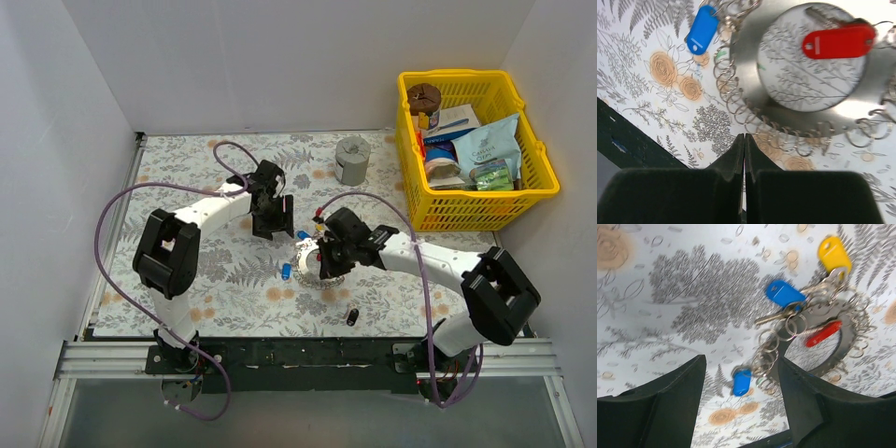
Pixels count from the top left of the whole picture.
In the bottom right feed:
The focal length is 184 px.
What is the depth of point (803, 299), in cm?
18.6
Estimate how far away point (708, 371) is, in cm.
20.8
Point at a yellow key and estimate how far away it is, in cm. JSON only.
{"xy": [834, 253], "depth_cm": 16.7}
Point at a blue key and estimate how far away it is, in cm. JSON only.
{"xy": [784, 294], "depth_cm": 17.3}
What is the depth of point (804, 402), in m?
0.09
